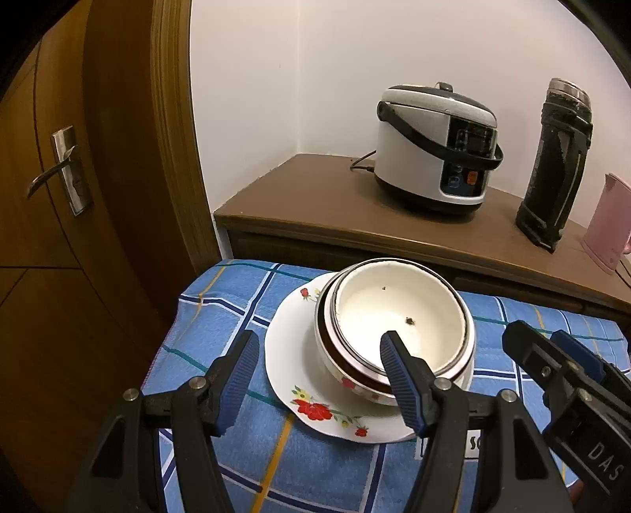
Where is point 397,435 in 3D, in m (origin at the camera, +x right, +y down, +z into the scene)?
(0.056, 0.114, 0.135)

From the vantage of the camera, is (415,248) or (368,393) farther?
(415,248)

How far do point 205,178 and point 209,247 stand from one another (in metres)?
0.108

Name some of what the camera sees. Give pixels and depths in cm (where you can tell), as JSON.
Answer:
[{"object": "metal handle", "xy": [62, 169]}, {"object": "flowered plate", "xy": [316, 410], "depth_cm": 15.7}, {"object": "white bowl", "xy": [394, 327]}]

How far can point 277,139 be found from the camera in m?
0.502

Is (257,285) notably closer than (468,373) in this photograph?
No

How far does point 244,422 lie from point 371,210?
1.069 ft

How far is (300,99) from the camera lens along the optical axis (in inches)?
21.13

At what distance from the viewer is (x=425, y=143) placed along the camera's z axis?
270mm

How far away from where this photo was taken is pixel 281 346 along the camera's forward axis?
0.656ft

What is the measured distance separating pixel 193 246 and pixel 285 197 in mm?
171

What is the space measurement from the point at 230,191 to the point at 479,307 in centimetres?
42.7

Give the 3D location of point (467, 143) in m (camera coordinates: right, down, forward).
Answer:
(0.209, -0.180, 0.257)

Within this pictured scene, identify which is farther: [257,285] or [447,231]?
[447,231]

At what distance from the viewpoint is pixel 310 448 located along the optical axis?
0.159 m

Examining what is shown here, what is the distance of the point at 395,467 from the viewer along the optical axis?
0.142 meters

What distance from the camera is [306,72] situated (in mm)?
483

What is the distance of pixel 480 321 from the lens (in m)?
0.250
